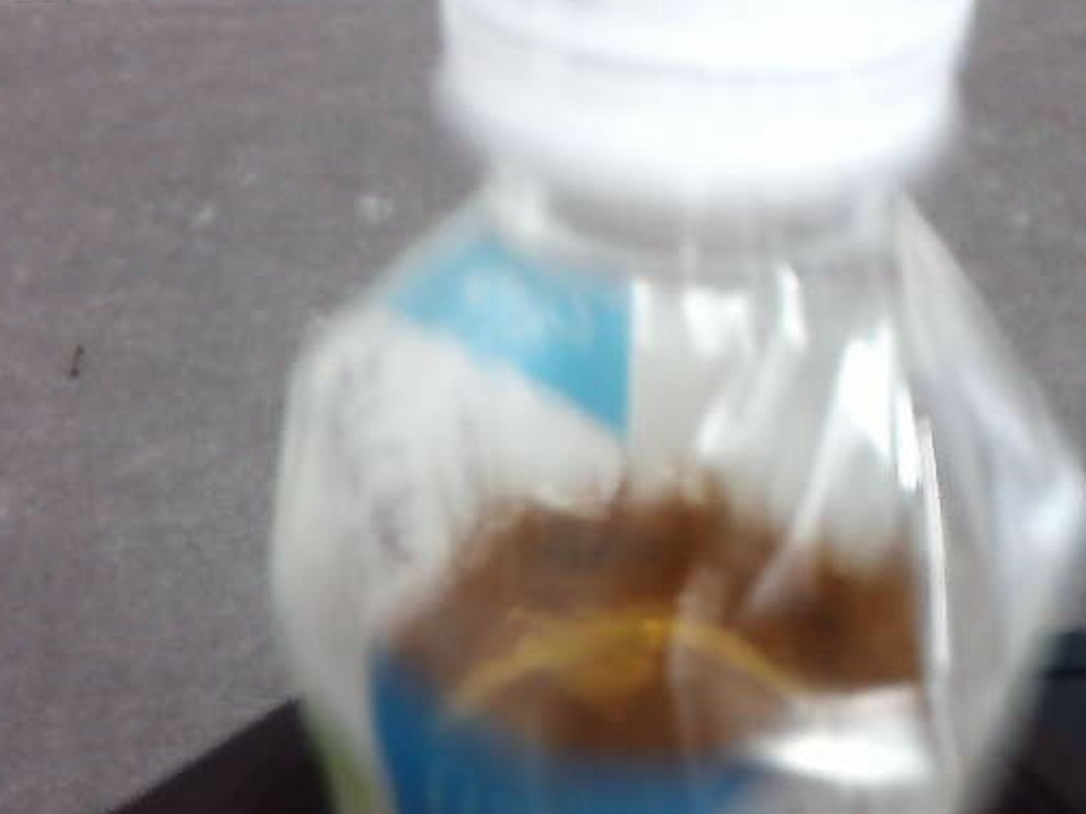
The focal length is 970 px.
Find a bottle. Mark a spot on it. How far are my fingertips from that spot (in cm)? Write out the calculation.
Where the fingertips would meet: pixel (651, 682), depth ≈ 12.3 cm
Bottle: pixel (682, 491), depth ≈ 33.4 cm
Forward = object depth - fingertip depth = 33.4 - 12.3 = 21.1 cm
Right of the fingertips ≈ 1.2 cm
Down from the fingertips ≈ -1.5 cm
Distance = √(forward² + right² + down²) = √(21.1² + 1.2² + (-1.5)²) = 21.2 cm
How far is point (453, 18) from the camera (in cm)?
51.3
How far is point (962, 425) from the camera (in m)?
0.326
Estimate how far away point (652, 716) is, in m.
0.167
